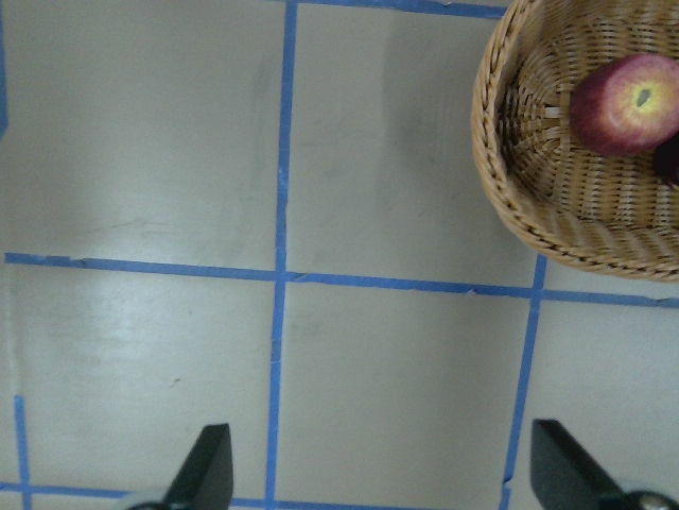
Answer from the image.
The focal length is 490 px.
1. Check whether the apple seen at column 623, row 105 sits less than 20 centimeters away from the jaw tips. Return a boolean.
false
